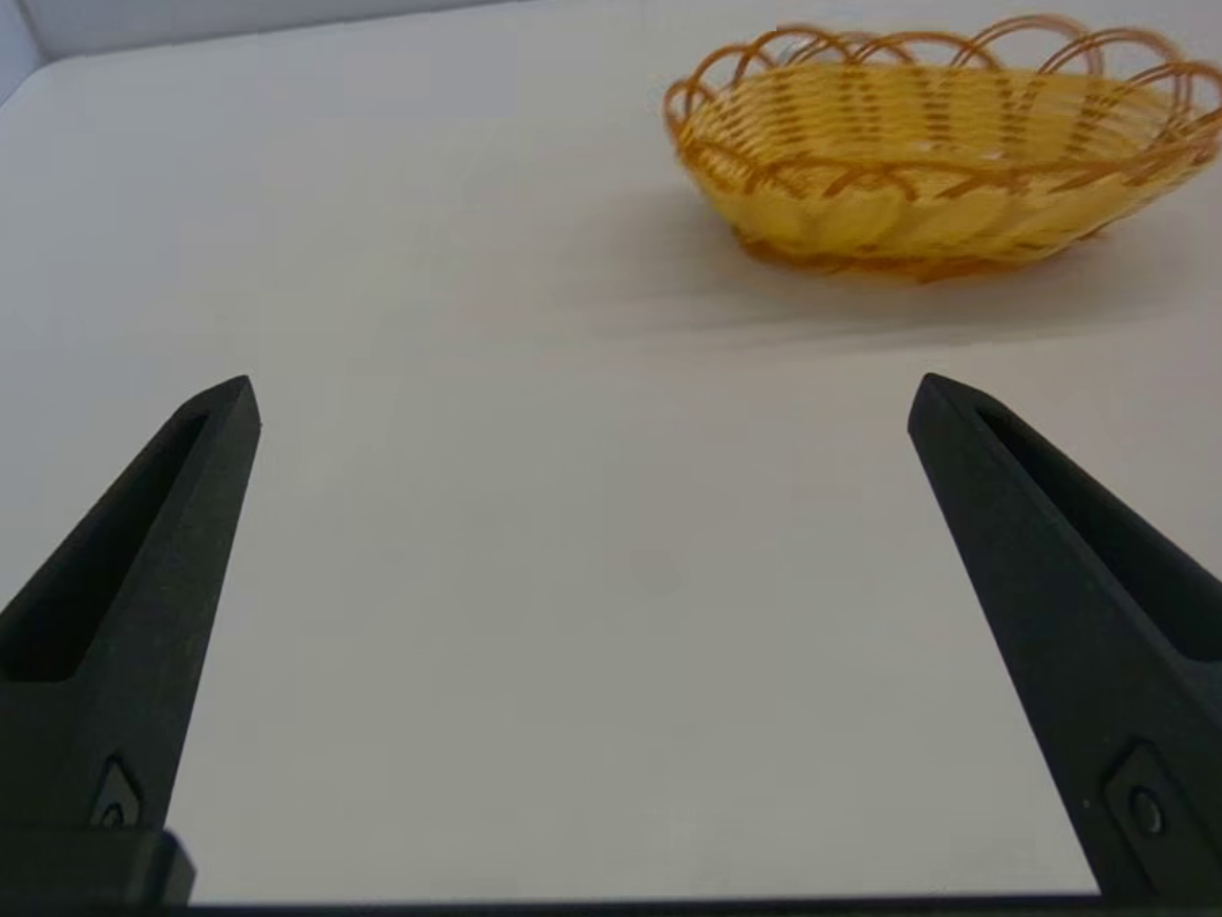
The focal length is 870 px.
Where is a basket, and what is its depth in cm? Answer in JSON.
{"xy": [1078, 138], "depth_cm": 31.6}
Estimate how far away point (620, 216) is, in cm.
36.3
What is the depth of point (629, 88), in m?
0.458
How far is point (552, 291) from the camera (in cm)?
33.0
